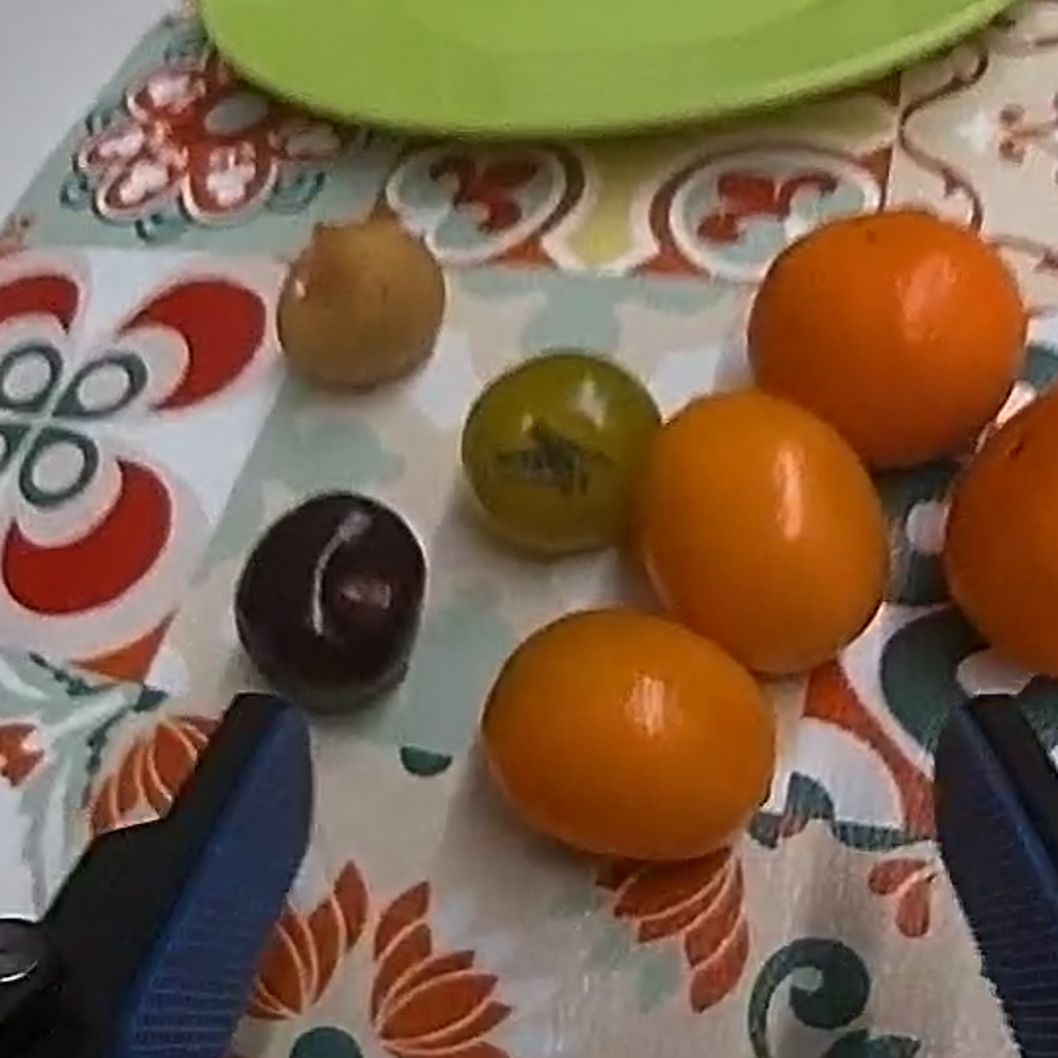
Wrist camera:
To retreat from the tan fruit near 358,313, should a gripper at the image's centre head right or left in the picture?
Right.
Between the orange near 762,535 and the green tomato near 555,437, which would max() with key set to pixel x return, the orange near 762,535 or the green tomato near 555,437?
The orange.
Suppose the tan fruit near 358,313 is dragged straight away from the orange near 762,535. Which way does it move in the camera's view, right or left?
Left.
